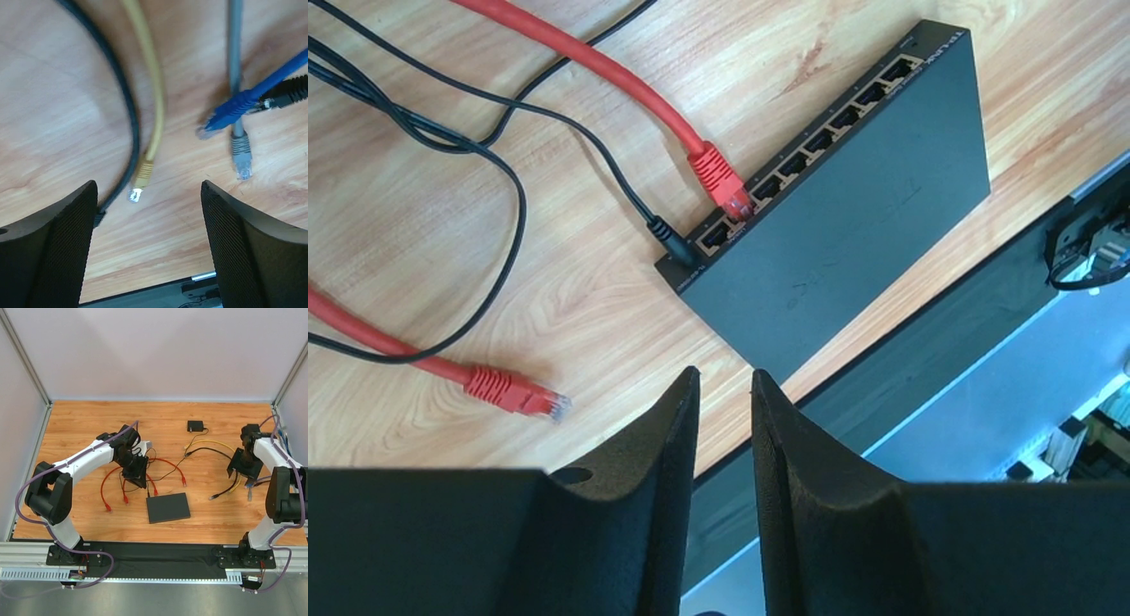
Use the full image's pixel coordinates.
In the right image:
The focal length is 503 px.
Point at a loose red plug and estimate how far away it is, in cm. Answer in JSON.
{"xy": [508, 389], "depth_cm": 20.1}
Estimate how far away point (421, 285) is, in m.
0.173
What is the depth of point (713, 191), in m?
0.192
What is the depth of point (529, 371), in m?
0.216
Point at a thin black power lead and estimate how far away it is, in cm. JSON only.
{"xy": [669, 243], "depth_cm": 19.3}
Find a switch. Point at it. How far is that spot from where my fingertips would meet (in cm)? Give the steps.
Where the fingertips would meet: pixel (723, 380), depth ≈ 14.9 cm
Switch: pixel (856, 205), depth ≈ 22.3 cm
Forward = object depth - fingertip depth = 22.3 - 14.9 = 7.4 cm
Right of the fingertips ≈ 5.8 cm
Down from the fingertips ≈ -6.8 cm
Total distance = √(forward² + right² + down²) = √(7.4² + 5.8² + (-6.8)²) = 11.6 cm
